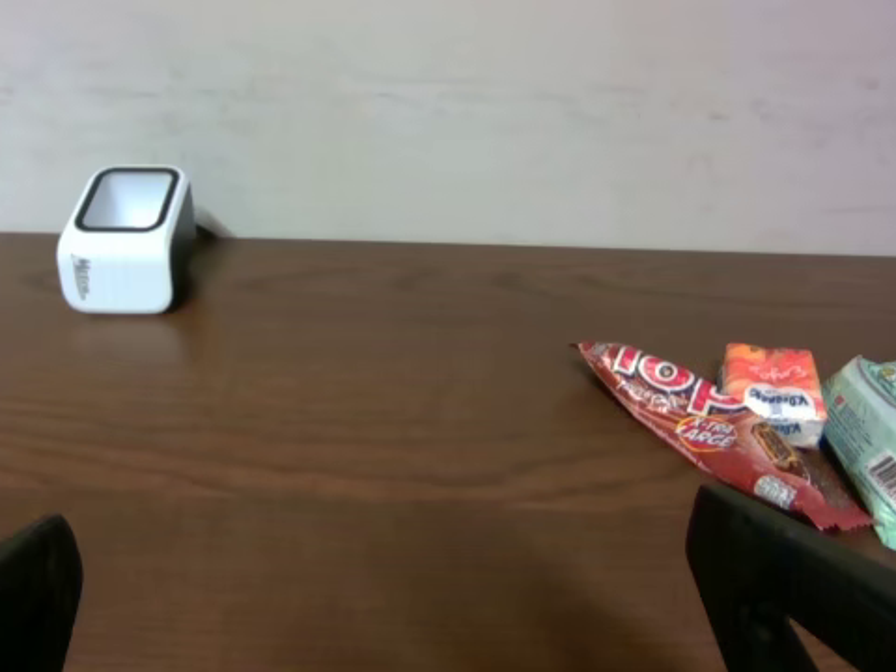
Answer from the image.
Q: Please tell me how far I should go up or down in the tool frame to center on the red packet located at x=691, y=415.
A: Go 4.7 inches down.
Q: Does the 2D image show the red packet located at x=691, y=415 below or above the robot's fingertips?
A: In the 2D image, the red packet located at x=691, y=415 is above the robot's fingertips.
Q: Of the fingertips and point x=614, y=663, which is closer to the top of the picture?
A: The fingertips are closer to the top edge than point x=614, y=663.
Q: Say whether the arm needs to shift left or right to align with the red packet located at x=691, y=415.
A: Right for the red packet located at x=691, y=415.
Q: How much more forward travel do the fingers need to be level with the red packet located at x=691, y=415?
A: Looks like 9.1 inches.
